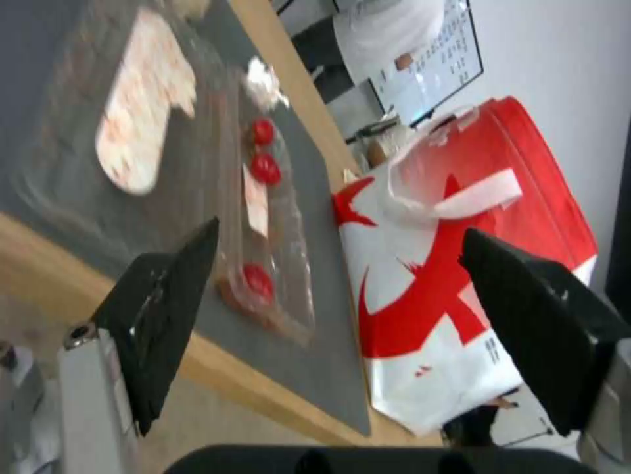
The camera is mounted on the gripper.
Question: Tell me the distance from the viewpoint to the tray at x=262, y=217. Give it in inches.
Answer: approx. 11.8 inches

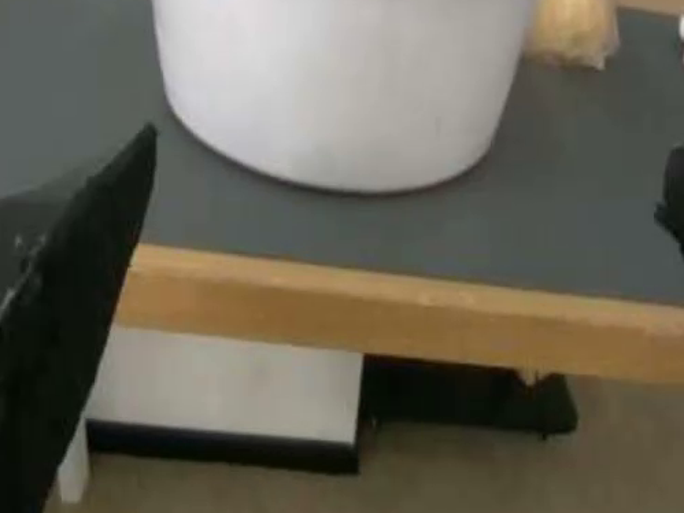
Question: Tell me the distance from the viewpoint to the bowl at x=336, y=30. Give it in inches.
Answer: approx. 10.4 inches

